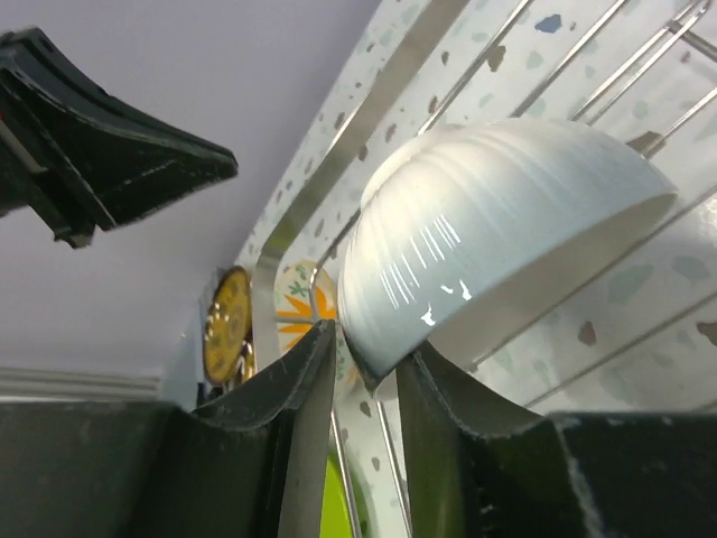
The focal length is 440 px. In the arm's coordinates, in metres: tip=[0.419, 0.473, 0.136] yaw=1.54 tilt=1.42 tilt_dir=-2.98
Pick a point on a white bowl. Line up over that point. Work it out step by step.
White bowl: at (486, 221)
Going straight down, the gripper lands at: (552, 376)
Offset right in the picture ≈ 0.062 m (measured parallel to the ground, though from here the point appears left of the landing spot)
Offset up in the picture ≈ 0.006 m
Picture right, in the arm's axes = (cos(yaw), sin(yaw)) = (cos(1.54), sin(1.54)) = (0.031, 1.000)
Picture up, in the arm's axes = (-sin(yaw), cos(yaw)) = (-1.000, 0.031)
Move = offset right × picture right + offset up × picture up = 0.062 × (0.031, 1.000) + 0.006 × (-1.000, 0.031) = (-0.004, 0.062) m
New position = tip + move = (0.419, 0.473) + (-0.004, 0.062) = (0.415, 0.535) m
Length of the move = √((-0.004)² + 0.062²) = 0.062 m
Lined up before moving (within 0.02 m)? 0.062 ≥ 0.02, so no
